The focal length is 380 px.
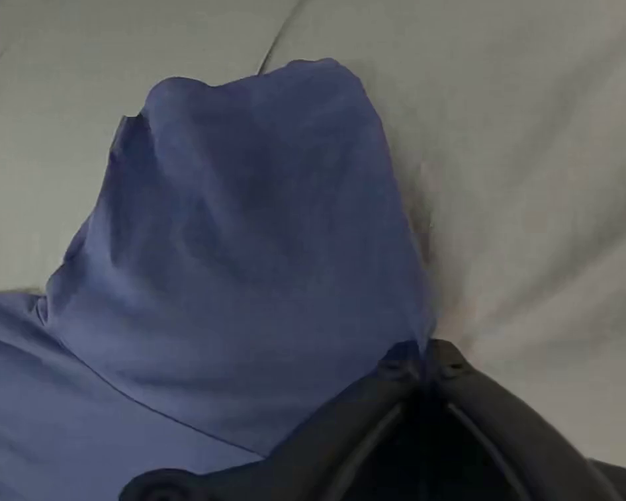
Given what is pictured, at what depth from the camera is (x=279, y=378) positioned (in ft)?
0.47

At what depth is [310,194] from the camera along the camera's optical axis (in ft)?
0.52

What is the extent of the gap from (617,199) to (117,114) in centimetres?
30.0

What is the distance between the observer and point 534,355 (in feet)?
0.41

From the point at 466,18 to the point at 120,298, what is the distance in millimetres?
238

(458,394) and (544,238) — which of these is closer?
(458,394)

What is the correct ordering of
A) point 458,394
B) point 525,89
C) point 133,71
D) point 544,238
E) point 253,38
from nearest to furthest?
point 458,394
point 544,238
point 525,89
point 253,38
point 133,71

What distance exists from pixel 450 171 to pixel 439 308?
2.41 inches

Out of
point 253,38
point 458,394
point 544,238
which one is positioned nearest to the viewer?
point 458,394

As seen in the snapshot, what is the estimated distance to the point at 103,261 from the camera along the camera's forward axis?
167 millimetres

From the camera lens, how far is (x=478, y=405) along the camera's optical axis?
0.07 metres

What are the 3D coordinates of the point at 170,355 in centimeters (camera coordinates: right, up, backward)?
(-6.1, -4.4, -15.1)

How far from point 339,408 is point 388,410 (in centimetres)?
1.1

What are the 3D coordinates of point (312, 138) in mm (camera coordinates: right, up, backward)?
(-1, 50, -166)

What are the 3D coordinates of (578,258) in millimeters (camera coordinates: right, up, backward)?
(108, -7, -128)

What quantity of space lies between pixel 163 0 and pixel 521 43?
0.29 m

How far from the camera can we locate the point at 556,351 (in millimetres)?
122

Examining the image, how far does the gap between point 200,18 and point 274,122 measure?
148 millimetres

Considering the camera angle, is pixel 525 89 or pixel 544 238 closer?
pixel 544 238

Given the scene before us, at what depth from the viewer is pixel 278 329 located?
0.482ft

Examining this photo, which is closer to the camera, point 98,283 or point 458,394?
point 458,394

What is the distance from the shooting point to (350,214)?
153 mm

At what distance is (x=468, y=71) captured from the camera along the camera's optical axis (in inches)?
6.64
